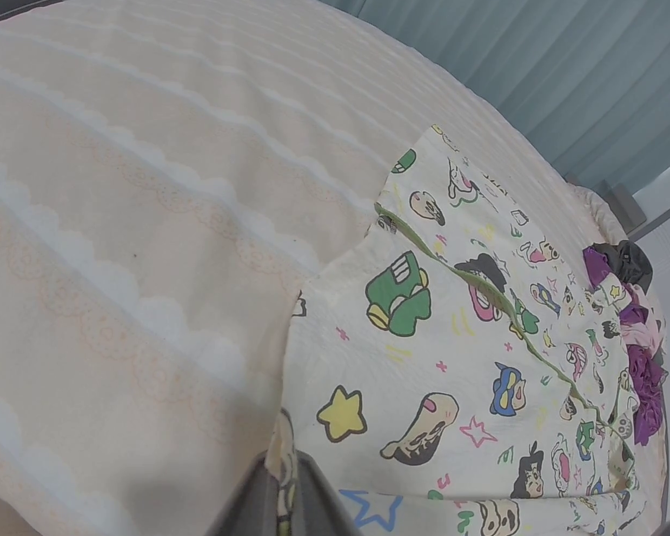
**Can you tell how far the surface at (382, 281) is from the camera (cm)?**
The surface at (382, 281) sits 15.8cm from the camera.

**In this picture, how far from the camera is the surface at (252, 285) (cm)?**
The distance between the lens and the surface at (252, 285) is 13.3cm.

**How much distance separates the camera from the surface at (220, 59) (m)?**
The depth of the surface at (220, 59) is 0.260m.

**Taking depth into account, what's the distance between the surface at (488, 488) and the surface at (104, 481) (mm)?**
The 3D distance between the surface at (488, 488) and the surface at (104, 481) comes to 194mm.

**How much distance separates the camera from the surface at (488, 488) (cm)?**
The distance from the camera to the surface at (488, 488) is 12.6cm.

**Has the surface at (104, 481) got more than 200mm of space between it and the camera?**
Nope.

